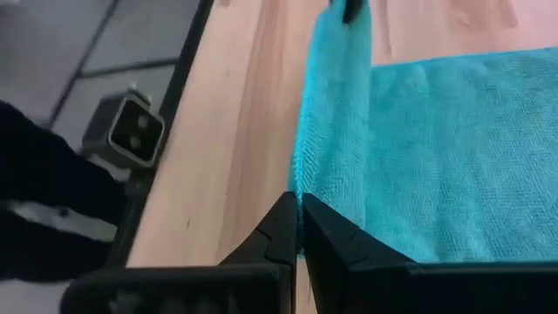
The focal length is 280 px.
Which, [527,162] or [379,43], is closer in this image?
[527,162]

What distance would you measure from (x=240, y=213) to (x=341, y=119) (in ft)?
0.318

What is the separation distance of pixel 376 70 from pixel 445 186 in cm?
10.0

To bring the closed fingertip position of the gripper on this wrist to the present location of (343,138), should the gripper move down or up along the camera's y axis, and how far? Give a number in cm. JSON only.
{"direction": "up", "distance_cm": 2.8}

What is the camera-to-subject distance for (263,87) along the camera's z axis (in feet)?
0.798

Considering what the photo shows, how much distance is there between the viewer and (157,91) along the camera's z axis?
0.278 meters

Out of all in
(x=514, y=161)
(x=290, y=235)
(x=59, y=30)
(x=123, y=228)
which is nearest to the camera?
(x=290, y=235)

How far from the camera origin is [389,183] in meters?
0.175

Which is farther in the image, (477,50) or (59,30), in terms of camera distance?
(59,30)

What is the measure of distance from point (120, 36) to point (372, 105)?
2.177 meters

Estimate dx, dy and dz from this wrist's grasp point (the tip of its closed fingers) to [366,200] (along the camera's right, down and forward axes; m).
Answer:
(0.043, 0.007, 0.061)

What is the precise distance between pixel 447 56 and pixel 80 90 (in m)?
2.067

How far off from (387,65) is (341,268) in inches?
7.49

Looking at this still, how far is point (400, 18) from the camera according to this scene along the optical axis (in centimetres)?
23.7

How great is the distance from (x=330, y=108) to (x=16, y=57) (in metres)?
2.994

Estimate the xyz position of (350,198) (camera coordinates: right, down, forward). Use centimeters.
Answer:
(3.5, 1.9, 13.4)

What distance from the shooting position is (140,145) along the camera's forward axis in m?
0.215

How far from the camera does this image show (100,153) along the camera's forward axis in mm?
206

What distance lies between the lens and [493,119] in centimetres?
17.5

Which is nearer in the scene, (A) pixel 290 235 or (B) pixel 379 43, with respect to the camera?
(A) pixel 290 235

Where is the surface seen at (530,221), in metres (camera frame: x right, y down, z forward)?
(0.132, 0.034, 0.146)

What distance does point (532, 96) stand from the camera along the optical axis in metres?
0.175

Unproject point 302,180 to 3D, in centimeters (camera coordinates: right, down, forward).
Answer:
(1.0, 0.9, 11.2)

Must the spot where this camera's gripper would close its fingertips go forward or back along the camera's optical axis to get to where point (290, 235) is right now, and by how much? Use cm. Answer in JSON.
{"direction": "back", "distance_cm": 3.7}

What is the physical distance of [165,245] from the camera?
0.658 feet

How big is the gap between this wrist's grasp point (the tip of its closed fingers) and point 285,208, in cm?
2.2

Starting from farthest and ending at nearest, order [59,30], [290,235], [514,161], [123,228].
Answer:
[59,30], [123,228], [514,161], [290,235]
